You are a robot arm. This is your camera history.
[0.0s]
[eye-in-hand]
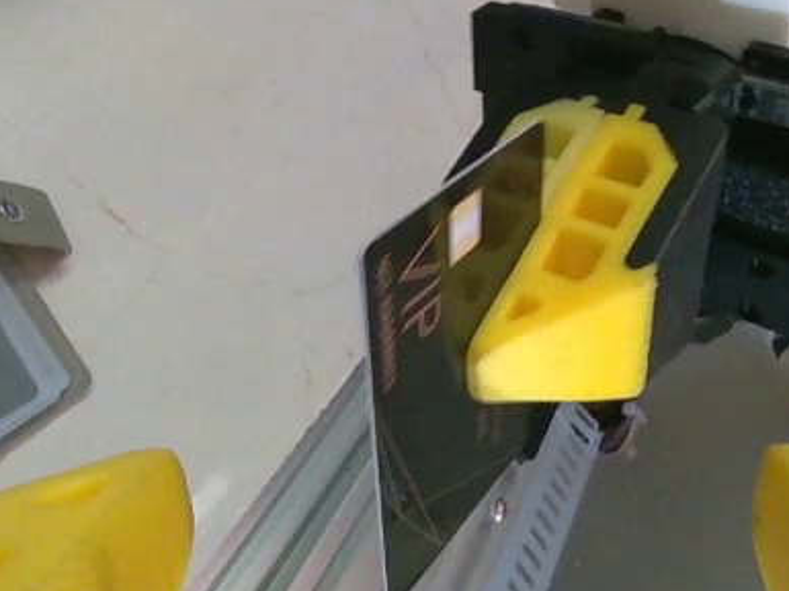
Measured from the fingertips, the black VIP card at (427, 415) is 0.052 m away.
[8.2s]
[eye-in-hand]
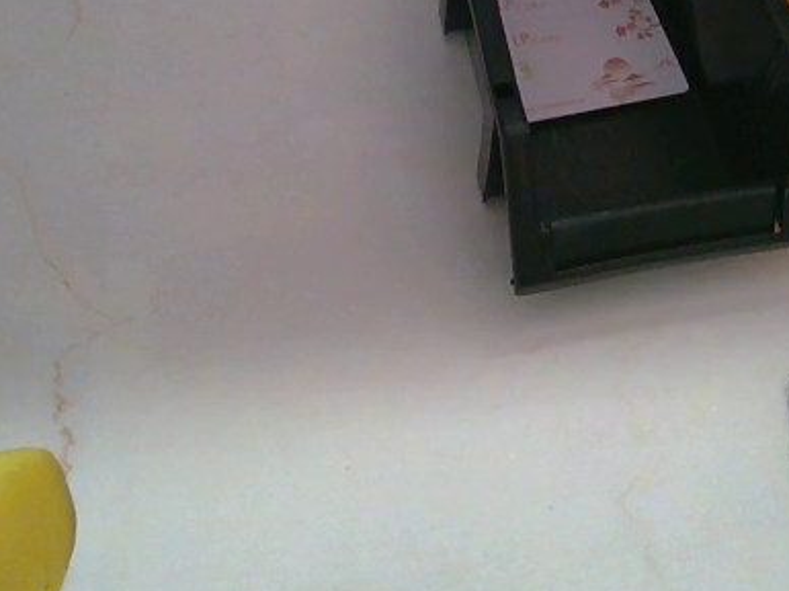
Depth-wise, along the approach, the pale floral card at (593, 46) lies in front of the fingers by 0.297 m.
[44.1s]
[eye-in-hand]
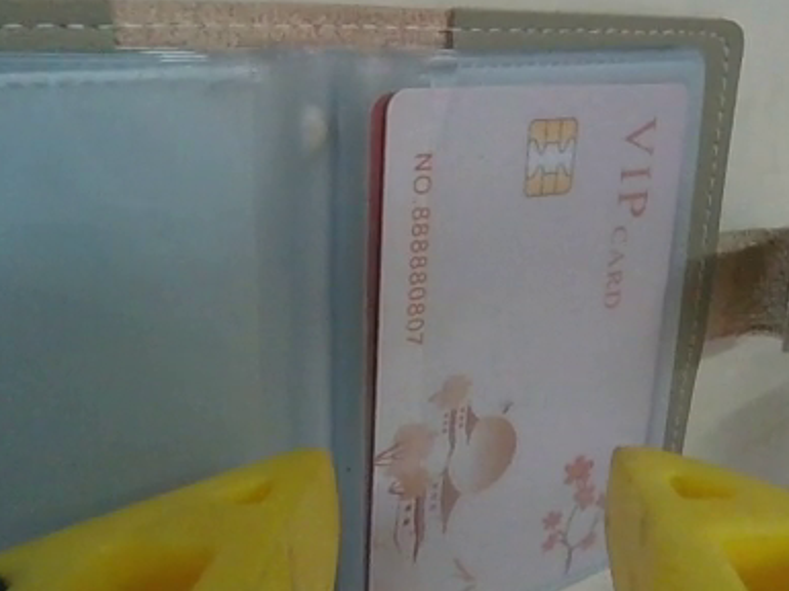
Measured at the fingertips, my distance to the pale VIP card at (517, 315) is 0.033 m.
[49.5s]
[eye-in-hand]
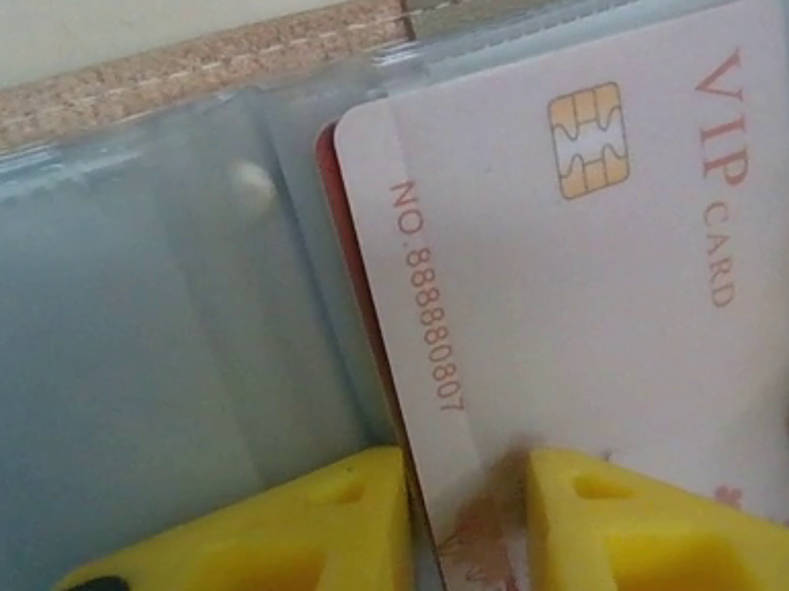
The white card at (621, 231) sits 0.035 m from the gripper's fingertips.
